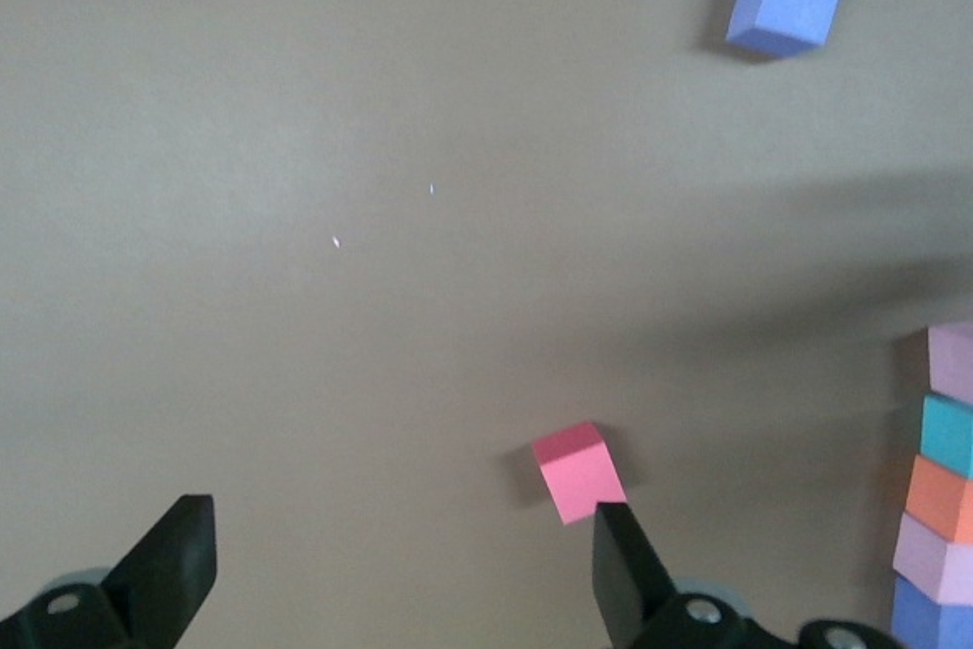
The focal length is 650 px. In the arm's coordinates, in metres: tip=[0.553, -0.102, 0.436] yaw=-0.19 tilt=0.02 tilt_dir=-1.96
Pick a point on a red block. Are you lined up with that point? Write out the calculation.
Red block: at (577, 471)
Spot straight below the gripper: (437, 305)
Error right in the image ≈ 0.120 m
Error up in the image ≈ -0.143 m
Image right, in the arm's axes = (cos(yaw), sin(yaw)) = (cos(-0.19), sin(-0.19)) = (0.982, -0.189)
Image up, in the arm's axes = (-sin(yaw), cos(yaw)) = (0.189, 0.982)
Move = error right × image right + error up × image up = 0.120 × (0.982, -0.189) + (-0.143) × (0.189, 0.982) = (0.091, -0.163) m
Goal = tip + move = (0.553, -0.102) + (0.091, -0.163) = (0.644, -0.265) m
Distance to move = √(0.091² + (-0.163)²) = 0.187 m
Lined up (within 0.02 m)? 0.187 ≥ 0.02, so no
